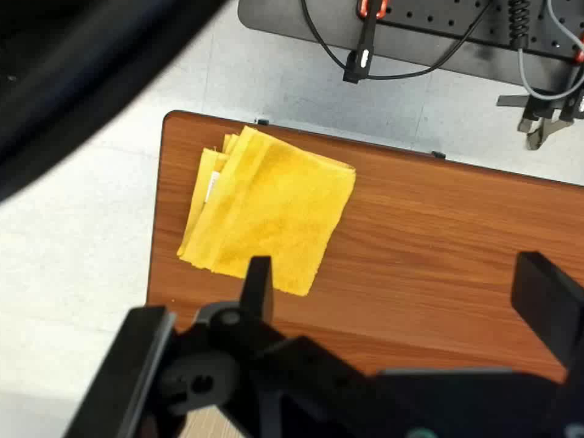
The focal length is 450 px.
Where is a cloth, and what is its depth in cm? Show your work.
Position in the image: (275, 206)
Edges: (237, 277), (288, 143)
Size in pixels = √((288 − 237)² + (277 − 143)²) = 143 px
Actual size ≈ 17.3 cm
Distance from the camera = focal length × actual size ÷ size in pixels = 450 × 17.3 ÷ 143 = 54.4 cm
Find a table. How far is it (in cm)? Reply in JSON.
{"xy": [445, 237], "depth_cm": 55.6}
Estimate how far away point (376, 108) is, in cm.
117.8
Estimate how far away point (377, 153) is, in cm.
52.9
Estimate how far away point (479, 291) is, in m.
0.578
